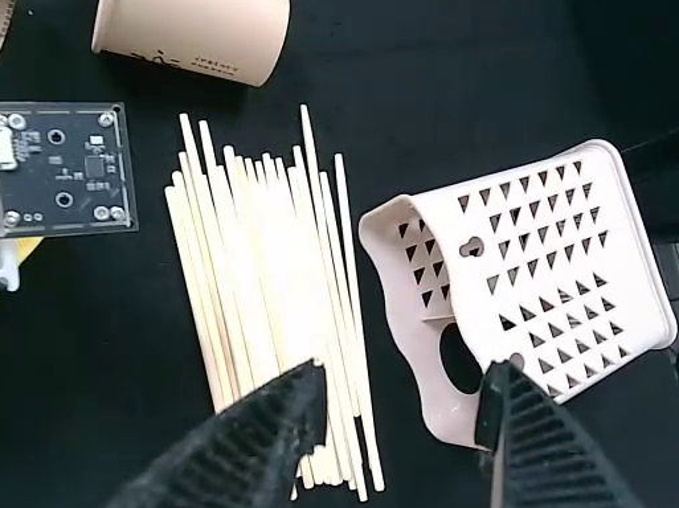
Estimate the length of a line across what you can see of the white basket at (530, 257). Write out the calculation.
Real size ~ 16.7 cm
Opposite edges: (393, 336), (650, 250)
Apparent size = sqrt((650 - 393)**2 + (336 - 250)**2) = 271 px
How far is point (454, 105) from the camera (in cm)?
42.0
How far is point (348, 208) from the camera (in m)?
0.370
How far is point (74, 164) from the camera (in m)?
0.181
